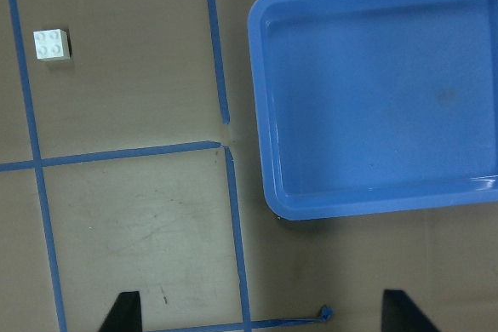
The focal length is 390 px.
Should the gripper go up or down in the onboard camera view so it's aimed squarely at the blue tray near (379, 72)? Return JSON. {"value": "up"}
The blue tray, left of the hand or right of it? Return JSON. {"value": "right"}
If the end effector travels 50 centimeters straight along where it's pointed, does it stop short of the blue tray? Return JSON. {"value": false}
